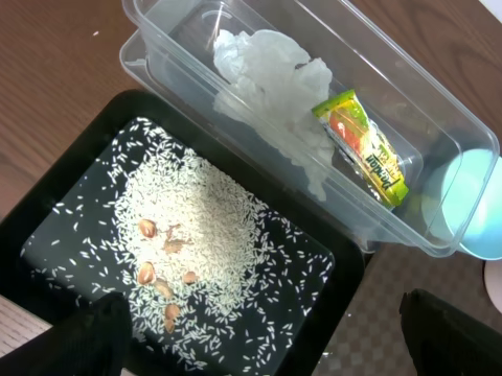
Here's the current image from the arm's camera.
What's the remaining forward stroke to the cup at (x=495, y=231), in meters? Roughly 0.254 m.
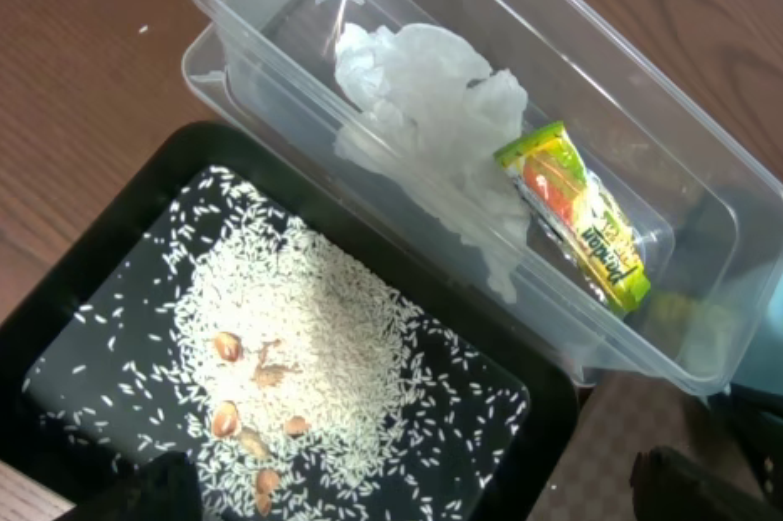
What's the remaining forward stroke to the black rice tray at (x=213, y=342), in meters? Roughly 0.185 m.
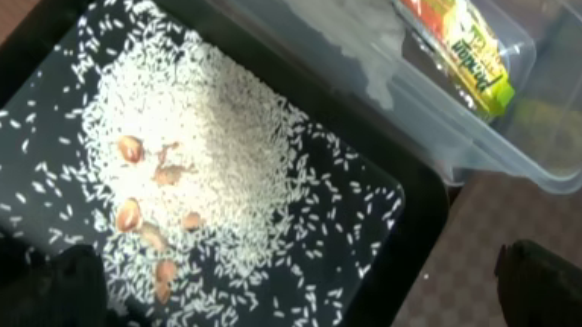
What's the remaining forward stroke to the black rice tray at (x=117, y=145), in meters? Roughly 0.185 m.
